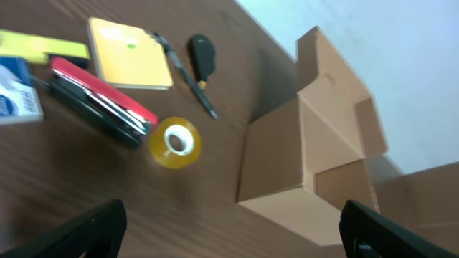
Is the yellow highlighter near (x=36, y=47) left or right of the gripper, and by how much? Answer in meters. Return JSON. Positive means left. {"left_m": 0.167}
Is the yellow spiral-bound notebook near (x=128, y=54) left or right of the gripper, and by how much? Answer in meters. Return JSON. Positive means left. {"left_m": 0.117}
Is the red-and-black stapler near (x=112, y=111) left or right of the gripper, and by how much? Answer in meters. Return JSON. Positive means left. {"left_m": 0.112}
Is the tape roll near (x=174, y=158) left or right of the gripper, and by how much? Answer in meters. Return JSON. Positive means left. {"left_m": 0.059}
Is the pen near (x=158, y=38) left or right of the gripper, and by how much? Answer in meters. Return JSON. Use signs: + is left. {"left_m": 0.096}
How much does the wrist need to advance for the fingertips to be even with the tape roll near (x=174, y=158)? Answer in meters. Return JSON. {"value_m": 0.137}
